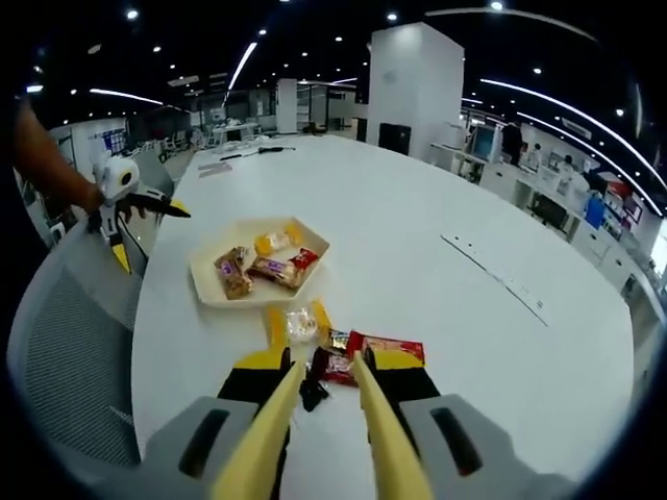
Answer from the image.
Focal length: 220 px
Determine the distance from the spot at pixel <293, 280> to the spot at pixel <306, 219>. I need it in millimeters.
Somewhere around 205 millimeters.
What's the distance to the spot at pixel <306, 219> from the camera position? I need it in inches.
Its depth is about 18.1 inches.
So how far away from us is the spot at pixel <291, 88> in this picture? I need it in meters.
About 4.975 meters.
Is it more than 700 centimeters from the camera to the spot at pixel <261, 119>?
no
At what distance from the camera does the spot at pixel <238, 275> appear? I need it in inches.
I'd estimate 10.9 inches.
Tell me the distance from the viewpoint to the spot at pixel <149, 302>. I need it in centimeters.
25.0 centimeters or so.
